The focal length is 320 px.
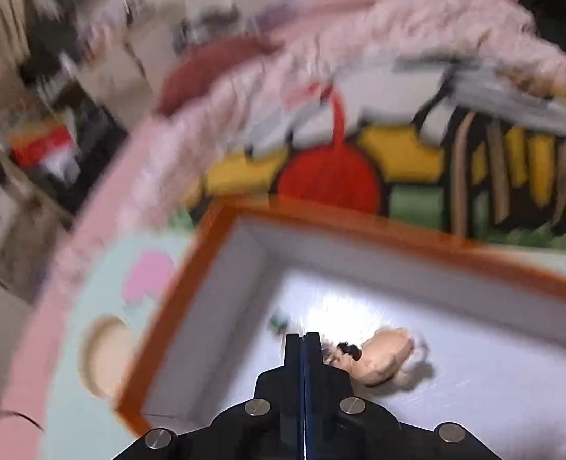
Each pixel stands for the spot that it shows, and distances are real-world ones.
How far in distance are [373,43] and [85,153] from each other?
135.1 cm

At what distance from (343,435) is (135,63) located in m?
1.31

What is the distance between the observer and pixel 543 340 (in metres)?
0.12

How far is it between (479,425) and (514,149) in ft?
0.51

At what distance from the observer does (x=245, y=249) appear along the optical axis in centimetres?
18.4

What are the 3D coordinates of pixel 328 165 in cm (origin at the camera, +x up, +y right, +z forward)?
(4.1, 2.8, 19.5)

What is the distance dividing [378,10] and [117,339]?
78.6 cm

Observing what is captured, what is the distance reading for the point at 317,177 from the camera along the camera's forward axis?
195mm

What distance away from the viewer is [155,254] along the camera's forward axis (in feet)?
0.85

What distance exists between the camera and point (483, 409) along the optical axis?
0.378ft

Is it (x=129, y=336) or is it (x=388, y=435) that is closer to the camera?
(x=388, y=435)

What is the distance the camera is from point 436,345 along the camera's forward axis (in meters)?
0.14

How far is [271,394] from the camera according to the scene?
8.1 cm

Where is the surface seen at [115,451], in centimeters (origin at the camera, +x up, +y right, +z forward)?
(-16.5, -13.3, 17.5)

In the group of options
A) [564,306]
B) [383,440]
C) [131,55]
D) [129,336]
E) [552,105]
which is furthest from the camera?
[131,55]

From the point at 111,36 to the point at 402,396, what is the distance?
62.53 inches

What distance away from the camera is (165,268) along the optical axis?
24.4 cm

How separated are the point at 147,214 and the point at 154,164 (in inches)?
4.21

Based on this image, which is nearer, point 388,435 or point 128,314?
point 388,435

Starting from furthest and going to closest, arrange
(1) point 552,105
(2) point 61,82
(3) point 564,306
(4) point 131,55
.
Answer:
(2) point 61,82 → (4) point 131,55 → (1) point 552,105 → (3) point 564,306

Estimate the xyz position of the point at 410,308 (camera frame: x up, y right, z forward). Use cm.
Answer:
(-4.1, 6.8, 15.7)

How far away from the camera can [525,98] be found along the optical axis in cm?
15.7

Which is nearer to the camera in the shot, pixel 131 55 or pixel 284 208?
pixel 284 208
